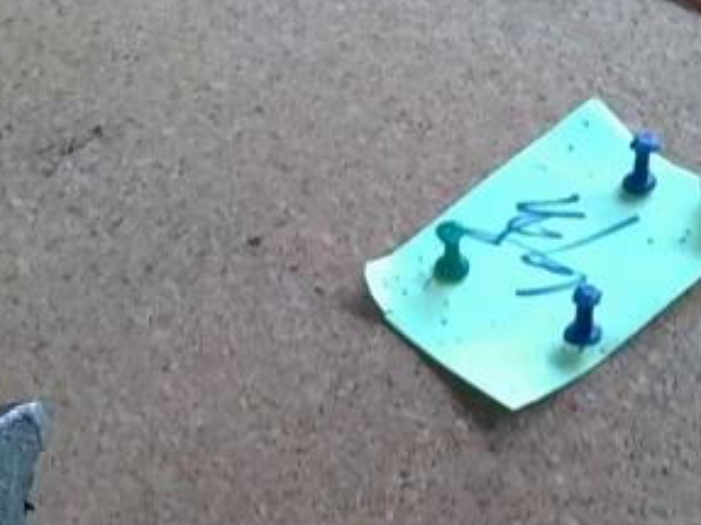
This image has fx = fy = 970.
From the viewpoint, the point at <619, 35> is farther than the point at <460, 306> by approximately 2.2 inches.
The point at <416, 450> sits 7.3 inches from the camera.
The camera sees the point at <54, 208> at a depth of 9.4 inches.
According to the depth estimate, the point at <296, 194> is 9.3 inches from the camera.
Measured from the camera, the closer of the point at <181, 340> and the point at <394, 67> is the point at <181, 340>.
